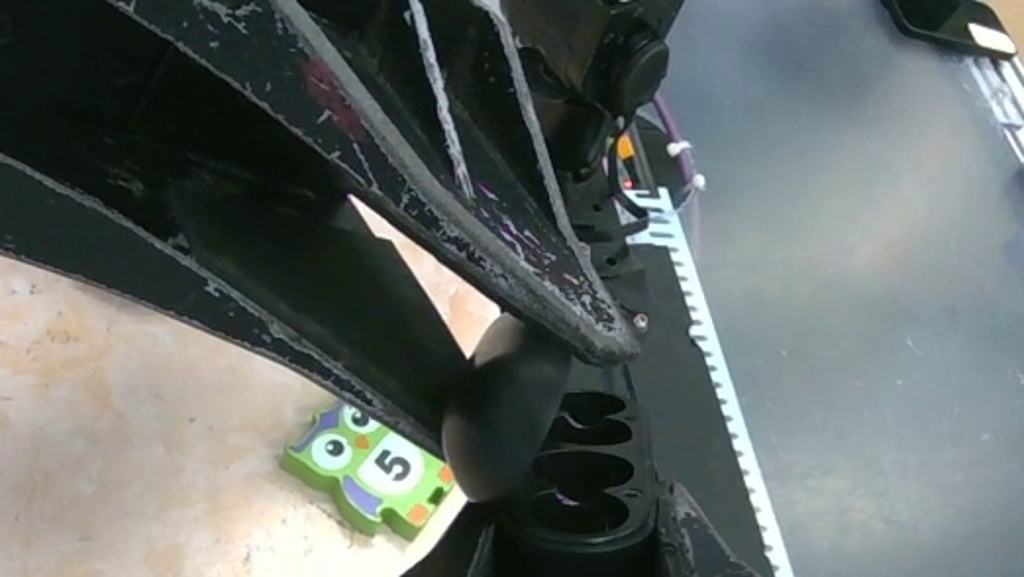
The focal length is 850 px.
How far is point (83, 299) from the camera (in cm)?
38.6
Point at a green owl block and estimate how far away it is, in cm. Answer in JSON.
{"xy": [352, 460], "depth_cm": 37.8}
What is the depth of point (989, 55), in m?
0.820
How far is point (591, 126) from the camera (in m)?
0.483
